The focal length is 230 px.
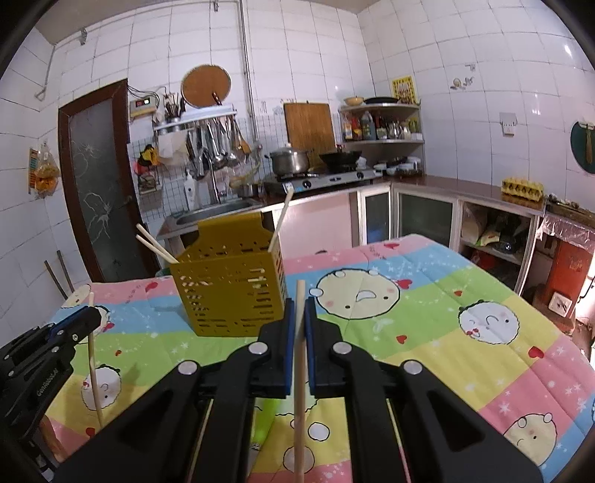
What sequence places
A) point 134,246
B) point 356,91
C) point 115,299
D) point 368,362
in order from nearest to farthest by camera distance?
1. point 368,362
2. point 115,299
3. point 134,246
4. point 356,91

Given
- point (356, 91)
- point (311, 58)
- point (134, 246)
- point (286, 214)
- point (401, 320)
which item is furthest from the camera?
point (356, 91)

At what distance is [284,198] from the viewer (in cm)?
129.5

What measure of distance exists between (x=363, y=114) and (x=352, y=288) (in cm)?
193.1

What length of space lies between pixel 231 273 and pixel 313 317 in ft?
0.655

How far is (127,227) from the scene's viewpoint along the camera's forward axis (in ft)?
4.401

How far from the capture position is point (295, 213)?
131.2cm

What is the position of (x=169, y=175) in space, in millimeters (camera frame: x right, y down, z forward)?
(-908, -484, 1375)

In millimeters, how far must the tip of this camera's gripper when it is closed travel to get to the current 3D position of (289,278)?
316

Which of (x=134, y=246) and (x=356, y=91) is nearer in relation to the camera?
(x=134, y=246)

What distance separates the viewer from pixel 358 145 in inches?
76.17

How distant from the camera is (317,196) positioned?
128.2 cm

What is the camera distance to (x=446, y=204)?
1165 mm

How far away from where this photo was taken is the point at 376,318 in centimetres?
30.4

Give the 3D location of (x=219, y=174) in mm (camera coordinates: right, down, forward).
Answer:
(-558, -489, 1501)

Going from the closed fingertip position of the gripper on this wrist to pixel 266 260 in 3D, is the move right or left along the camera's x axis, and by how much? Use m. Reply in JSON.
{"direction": "left", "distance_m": 0.039}

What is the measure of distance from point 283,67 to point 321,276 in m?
1.857

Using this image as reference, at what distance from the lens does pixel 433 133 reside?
156.1cm

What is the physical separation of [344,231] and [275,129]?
95.0 centimetres

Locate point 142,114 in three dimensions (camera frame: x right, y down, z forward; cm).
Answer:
(-109.6, -90.7, 113.8)

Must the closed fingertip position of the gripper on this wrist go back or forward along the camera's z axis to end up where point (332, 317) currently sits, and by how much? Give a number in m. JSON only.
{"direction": "forward", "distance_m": 0.202}

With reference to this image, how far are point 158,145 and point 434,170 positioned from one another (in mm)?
2153

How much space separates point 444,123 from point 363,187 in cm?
100.3

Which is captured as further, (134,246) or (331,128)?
(331,128)

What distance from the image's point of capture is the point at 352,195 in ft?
4.764

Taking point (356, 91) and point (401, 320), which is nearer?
point (401, 320)

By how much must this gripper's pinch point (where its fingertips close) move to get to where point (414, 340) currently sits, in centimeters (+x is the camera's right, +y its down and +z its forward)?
(14.8, 8.8, 11.9)
